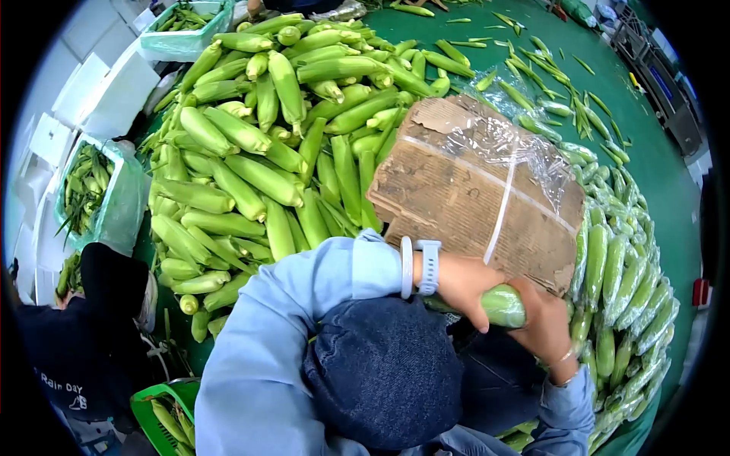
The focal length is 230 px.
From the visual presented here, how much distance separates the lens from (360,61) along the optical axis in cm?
46.8

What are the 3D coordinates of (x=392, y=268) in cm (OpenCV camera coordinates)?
(3.1, 4.1, 23.4)

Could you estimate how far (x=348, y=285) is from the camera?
0.780 ft

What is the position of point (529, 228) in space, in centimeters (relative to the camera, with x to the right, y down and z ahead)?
(31.7, 0.0, 36.3)

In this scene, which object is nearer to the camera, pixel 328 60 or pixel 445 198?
pixel 445 198

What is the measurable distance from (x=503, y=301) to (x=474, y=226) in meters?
0.161

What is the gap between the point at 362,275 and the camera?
0.233 metres

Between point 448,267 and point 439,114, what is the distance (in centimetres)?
34.2

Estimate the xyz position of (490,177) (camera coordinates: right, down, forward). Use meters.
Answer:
(0.240, -0.095, 0.387)

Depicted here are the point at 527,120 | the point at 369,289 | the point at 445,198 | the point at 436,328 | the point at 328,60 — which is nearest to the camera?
the point at 436,328

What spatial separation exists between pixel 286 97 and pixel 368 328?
49.7cm

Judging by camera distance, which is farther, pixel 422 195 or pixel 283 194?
pixel 283 194

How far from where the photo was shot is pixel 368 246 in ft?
0.810

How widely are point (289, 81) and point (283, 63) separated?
6.1cm

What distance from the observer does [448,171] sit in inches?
15.57

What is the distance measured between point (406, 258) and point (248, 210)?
388 millimetres

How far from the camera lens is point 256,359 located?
0.151 meters

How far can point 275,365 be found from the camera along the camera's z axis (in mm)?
147

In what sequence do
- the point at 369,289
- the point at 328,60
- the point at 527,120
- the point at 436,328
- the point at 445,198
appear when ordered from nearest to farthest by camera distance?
the point at 436,328 < the point at 369,289 < the point at 445,198 < the point at 328,60 < the point at 527,120

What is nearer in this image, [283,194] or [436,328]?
[436,328]

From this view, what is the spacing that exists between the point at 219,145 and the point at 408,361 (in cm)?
50.6

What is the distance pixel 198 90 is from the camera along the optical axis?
0.442 meters

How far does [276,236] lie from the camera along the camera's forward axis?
1.638 ft
